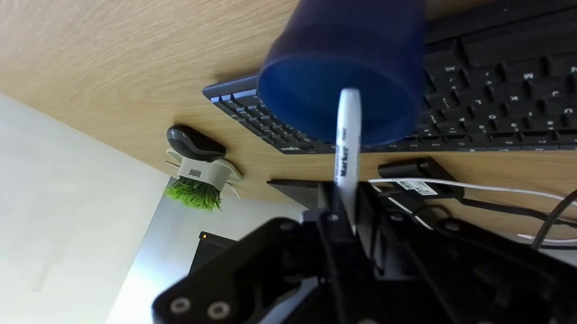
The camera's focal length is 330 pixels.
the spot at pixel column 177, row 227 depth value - 113.6 centimeters.
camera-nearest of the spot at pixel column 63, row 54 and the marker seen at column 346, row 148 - The marker seen at column 346, row 148.
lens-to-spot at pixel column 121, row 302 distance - 103.6 centimeters.
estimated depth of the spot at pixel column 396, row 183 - 41.3 centimeters.
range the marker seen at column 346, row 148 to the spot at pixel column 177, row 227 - 108.7 centimeters.
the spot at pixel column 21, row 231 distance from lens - 78.7 centimeters.
